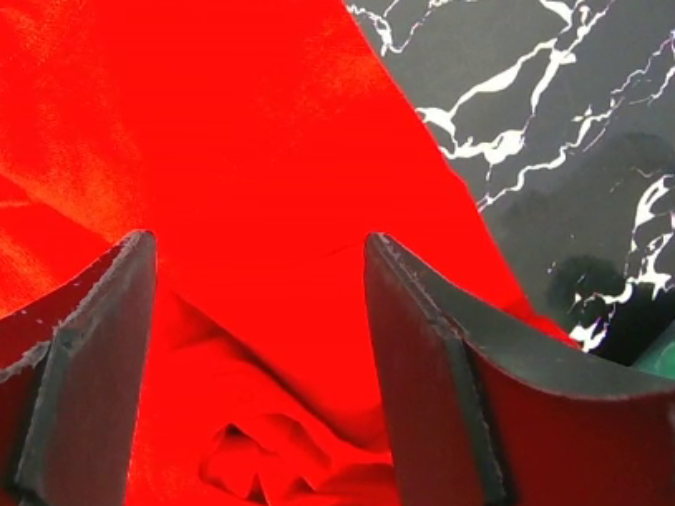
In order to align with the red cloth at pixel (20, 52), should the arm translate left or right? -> Left.
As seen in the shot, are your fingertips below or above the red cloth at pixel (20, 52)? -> Below.
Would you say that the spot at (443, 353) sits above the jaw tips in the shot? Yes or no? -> No.
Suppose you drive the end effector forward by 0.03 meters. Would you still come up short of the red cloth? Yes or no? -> Yes.
